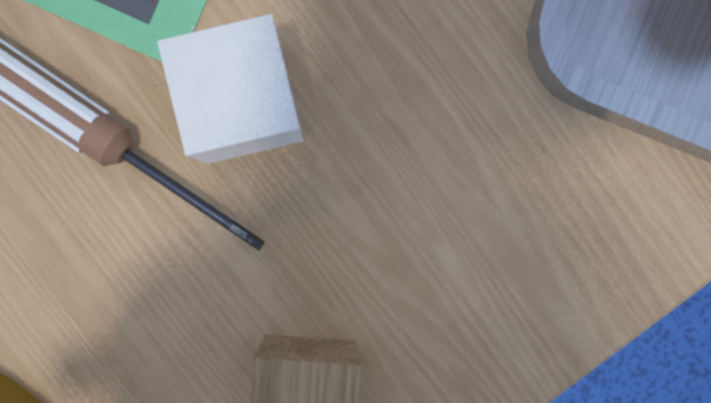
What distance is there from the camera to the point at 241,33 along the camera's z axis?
0.453 feet

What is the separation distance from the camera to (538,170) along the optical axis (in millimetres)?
170

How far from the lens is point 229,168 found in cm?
16.5

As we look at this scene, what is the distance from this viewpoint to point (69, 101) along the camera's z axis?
15.1 centimetres

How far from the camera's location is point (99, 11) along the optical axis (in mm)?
162

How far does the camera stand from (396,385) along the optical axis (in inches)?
6.59

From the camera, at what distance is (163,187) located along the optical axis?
164 millimetres

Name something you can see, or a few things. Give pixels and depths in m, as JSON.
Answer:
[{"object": "screwdriver", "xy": [29, 88], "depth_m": 0.150}, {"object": "block", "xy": [308, 397], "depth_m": 0.140}]

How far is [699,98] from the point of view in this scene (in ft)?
0.555
